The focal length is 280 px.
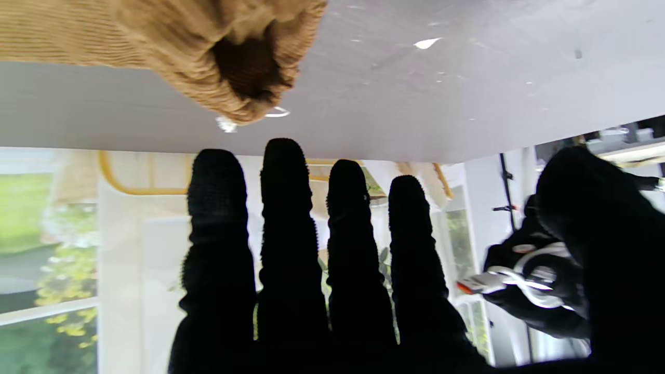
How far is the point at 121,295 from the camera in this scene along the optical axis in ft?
1.296

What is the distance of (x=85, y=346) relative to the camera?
36.2 centimetres

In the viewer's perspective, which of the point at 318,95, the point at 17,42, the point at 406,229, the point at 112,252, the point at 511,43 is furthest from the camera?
the point at 112,252

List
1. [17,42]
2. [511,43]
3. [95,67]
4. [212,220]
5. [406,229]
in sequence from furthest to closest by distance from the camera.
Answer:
[511,43] → [95,67] → [17,42] → [406,229] → [212,220]

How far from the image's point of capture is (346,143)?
50.8 cm

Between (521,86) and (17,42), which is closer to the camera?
(17,42)

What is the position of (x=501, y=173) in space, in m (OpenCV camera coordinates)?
(0.919, -0.060, 1.611)

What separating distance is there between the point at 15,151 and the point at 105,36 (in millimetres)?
333

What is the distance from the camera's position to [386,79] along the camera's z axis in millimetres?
287

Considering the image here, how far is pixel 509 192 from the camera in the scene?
155.8 centimetres

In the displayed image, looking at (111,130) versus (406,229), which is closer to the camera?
(406,229)

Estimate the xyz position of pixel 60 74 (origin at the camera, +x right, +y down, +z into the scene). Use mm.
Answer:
(-210, -83, 210)

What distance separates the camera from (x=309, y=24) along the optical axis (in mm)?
171

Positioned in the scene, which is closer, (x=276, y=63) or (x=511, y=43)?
(x=276, y=63)

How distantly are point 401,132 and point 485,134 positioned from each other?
212mm

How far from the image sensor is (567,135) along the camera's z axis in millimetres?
703

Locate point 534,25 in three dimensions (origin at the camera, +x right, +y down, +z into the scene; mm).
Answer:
(158, -128, 227)

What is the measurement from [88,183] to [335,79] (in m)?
0.386

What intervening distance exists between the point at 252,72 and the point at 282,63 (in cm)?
2.6

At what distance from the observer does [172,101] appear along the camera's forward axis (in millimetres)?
275

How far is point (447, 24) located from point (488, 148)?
0.619 metres

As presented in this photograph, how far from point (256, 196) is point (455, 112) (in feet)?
1.210

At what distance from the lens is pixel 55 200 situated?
0.372 m
